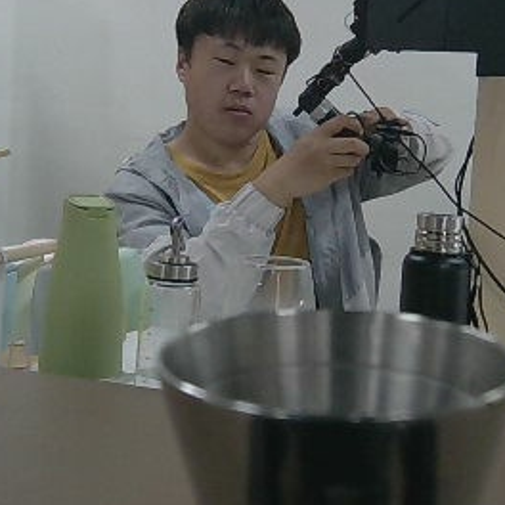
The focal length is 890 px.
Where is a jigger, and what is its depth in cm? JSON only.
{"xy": [339, 435], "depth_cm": 19.9}
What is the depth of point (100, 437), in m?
0.546
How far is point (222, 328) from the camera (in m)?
0.262
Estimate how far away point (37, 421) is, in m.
0.568
